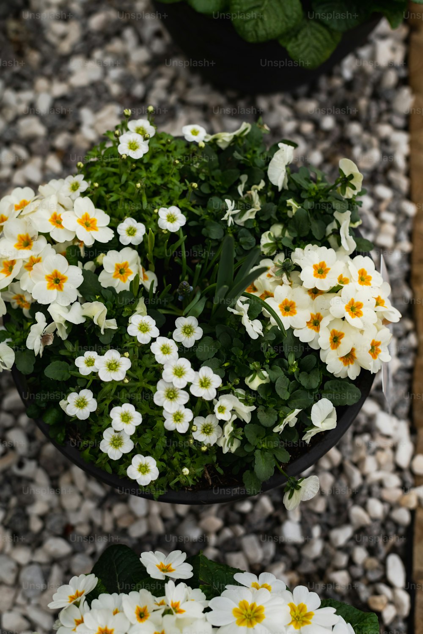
The white flower located at <259, 582> — real length? No need to be exact. Answer: About 4 centimeters.
would the green leaf located at <311, 44> be more than 2 centimeters across Answer: Yes.
Please tell me the depth of the black planter pot located at <215, 493> as seen from the camera. No need to be exact. Answer: About 64 centimeters.
Tell me the distance from the camera to the white flower located at <259, 582>. No need to be exact. Answer: About 59 centimeters.
What distance is there between the white flower located at <259, 582> and the green leaf located at <311, 44>? No need to be exact. Answer: About 47 centimeters.
